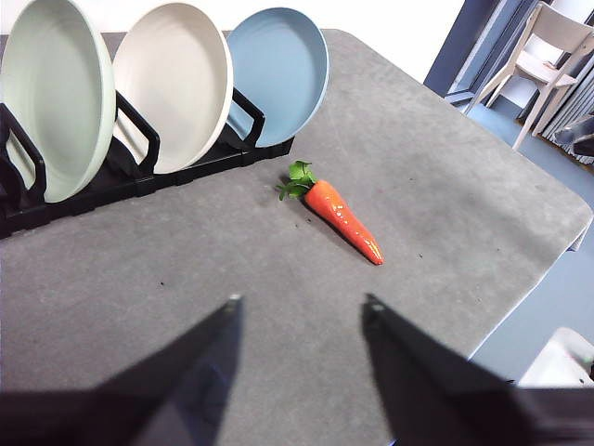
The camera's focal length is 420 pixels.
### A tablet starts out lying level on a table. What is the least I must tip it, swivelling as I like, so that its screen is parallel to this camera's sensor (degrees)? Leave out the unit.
48

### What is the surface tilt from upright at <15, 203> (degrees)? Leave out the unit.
88

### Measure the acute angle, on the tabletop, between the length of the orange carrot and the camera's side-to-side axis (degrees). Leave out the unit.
48

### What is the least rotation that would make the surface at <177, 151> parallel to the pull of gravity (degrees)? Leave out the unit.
41

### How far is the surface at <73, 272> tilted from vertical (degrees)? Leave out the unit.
90

